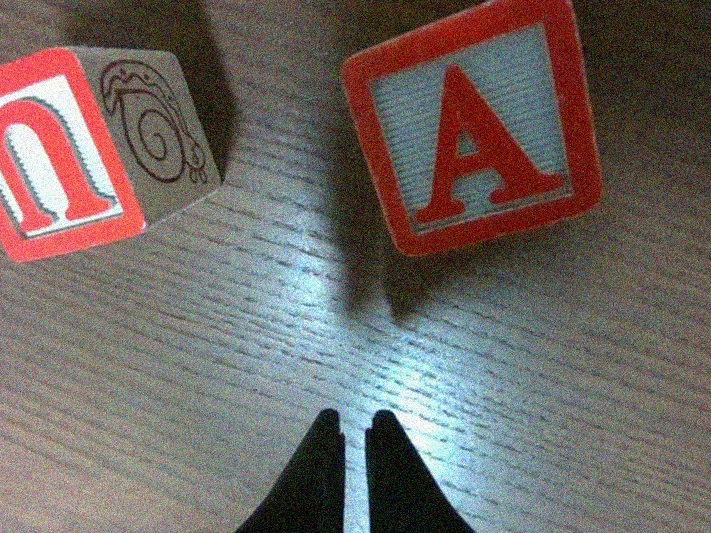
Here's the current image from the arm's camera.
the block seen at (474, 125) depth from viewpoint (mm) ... 64
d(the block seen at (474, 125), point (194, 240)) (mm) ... 74
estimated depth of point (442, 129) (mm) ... 65
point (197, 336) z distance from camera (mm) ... 124
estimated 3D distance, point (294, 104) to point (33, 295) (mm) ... 90
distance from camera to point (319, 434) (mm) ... 82
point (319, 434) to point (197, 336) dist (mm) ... 55
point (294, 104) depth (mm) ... 98
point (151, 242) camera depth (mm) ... 116
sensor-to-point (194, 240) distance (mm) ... 113
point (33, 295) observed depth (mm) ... 128
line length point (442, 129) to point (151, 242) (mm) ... 80
